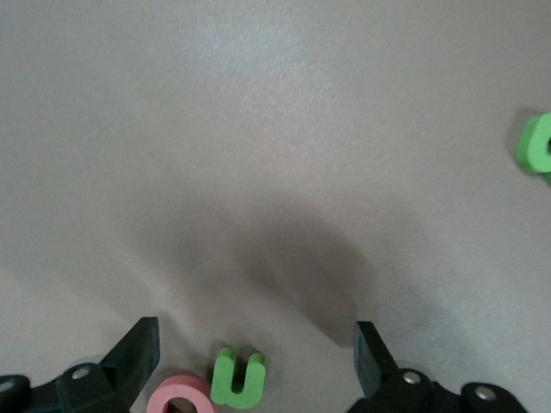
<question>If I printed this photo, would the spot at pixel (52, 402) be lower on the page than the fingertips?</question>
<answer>yes</answer>
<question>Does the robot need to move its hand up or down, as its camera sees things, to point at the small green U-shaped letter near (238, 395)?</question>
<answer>down</answer>
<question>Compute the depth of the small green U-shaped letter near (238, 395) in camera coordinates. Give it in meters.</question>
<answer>0.15</answer>
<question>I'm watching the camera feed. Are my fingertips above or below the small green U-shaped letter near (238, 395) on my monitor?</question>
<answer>above</answer>
